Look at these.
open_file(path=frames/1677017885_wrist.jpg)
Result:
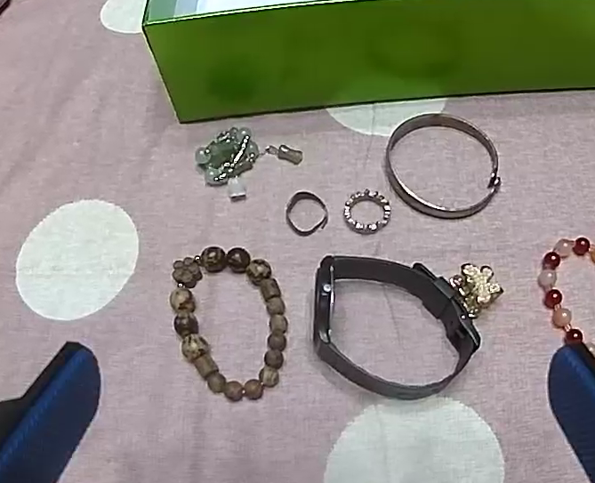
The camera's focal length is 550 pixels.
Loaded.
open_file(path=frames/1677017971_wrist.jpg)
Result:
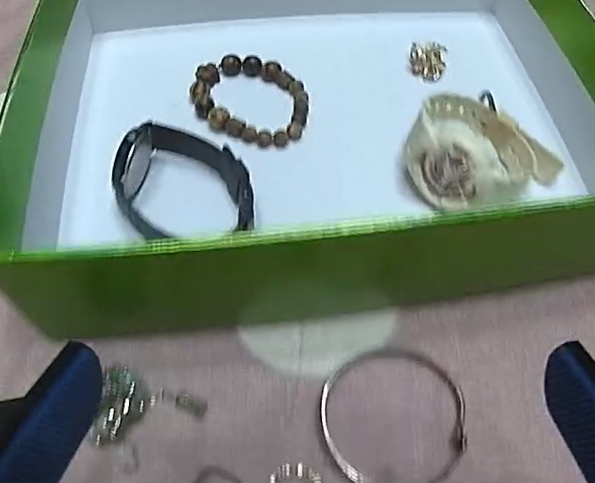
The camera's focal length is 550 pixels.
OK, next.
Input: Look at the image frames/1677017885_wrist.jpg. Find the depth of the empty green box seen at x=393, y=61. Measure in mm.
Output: Approx. 269 millimeters.
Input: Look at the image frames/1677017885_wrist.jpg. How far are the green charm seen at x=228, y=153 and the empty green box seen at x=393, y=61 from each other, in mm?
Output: Approx. 99 millimeters.
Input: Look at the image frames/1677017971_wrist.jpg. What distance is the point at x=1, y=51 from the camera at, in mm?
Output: Approx. 317 millimeters.
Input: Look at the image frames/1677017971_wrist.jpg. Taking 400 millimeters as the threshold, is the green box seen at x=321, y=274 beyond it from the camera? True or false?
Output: False.
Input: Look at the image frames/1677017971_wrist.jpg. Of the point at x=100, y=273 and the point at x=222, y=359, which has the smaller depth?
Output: The point at x=100, y=273.
